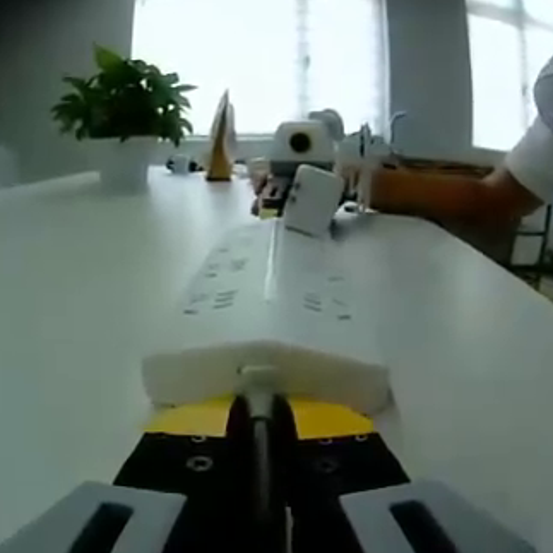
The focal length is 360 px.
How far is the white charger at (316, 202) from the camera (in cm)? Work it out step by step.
Physical span ≈ 4.8 cm
Edge pixels: (287, 194), (337, 209)
Span in the image = √((337 - 287)² + (209 - 194)²) = 52 px
Distance from the camera = focal length × physical span / span in the image = 360 × 4.8 / 52 = 33.2 cm
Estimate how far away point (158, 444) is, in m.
0.078
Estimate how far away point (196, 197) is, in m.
0.671
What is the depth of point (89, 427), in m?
0.115
